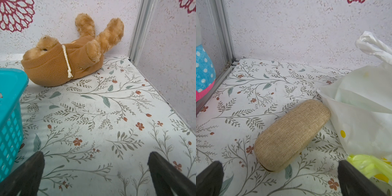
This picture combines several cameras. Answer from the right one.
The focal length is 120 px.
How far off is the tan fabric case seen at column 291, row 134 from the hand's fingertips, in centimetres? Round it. 9 cm
